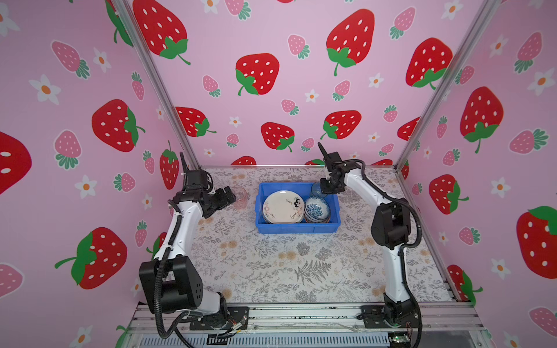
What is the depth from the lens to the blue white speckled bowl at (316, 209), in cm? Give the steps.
Edges: (303, 209), (330, 209)
True size ≈ 12.1 cm
Apparent size = 330 - 303 = 27 px
Focal length ≈ 210 px
Depth = focal length * true size / apparent size = 210 * 12.1 / 27 = 94.1 cm
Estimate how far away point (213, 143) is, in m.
1.141
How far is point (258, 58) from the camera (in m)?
0.843
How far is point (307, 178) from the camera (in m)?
1.206
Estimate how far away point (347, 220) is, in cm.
101.4
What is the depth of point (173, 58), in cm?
83.2
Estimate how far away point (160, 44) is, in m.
0.792
